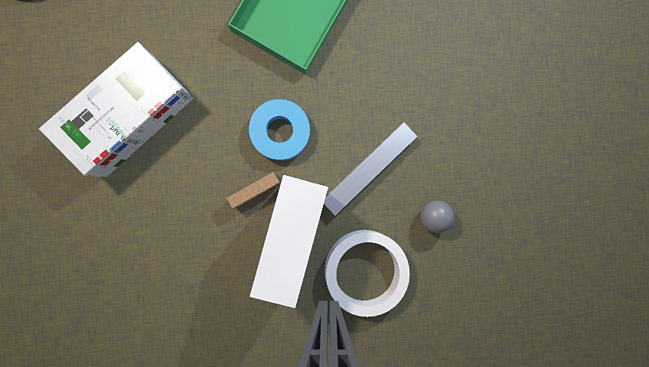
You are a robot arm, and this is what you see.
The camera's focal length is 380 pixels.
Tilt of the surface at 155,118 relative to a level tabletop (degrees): 90
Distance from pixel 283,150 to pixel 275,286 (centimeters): 16.6
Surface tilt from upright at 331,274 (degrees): 90
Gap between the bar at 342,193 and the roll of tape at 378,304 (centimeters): 2.9
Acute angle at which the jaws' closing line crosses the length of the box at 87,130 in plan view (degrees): 43
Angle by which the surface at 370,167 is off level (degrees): 0
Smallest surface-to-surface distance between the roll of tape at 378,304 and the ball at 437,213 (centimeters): 3.9
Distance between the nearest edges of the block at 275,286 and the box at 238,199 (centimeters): 0.6
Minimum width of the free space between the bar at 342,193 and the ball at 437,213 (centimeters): 6.7
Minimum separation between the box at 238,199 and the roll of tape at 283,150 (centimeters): 1.5
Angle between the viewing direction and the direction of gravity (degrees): 4
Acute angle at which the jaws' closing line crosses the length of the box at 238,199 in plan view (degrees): 29
